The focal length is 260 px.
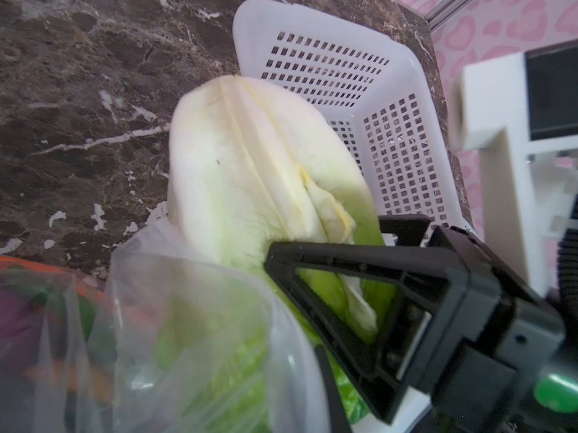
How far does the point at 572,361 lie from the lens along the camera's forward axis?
0.287 feet

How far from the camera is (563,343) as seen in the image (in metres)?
0.090

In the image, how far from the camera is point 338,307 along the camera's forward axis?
12.1 cm

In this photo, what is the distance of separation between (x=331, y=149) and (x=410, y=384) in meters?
0.103

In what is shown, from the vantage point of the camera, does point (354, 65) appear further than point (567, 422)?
Yes

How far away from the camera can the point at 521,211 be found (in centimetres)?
9.3

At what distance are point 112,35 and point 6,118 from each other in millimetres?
109

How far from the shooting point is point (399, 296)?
0.096 m

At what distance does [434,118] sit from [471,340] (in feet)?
1.024

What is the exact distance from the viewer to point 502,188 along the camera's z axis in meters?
0.100

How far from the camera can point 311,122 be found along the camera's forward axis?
0.133m

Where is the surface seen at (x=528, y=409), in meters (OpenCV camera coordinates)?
(0.096, 0.072, 0.095)

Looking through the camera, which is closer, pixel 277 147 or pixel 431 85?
pixel 277 147

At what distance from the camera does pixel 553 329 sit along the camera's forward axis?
0.234 ft

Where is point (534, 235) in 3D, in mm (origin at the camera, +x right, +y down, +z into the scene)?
(97, 7, 93)

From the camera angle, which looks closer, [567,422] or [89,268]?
[567,422]
